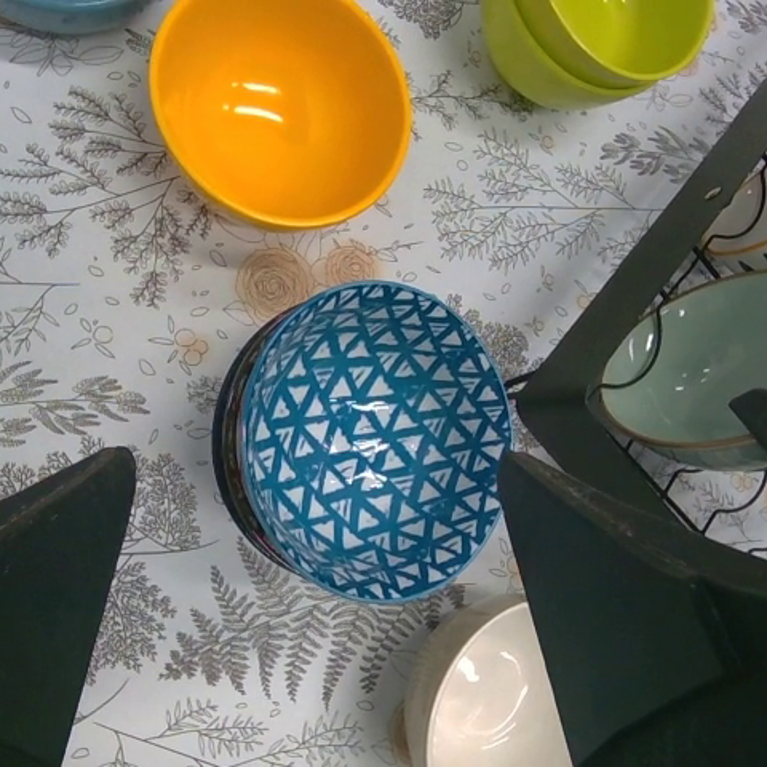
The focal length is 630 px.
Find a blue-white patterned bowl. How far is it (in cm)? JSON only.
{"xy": [377, 427], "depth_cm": 28.0}
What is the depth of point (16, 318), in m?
0.273
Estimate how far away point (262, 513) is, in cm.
20.4
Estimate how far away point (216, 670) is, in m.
0.289
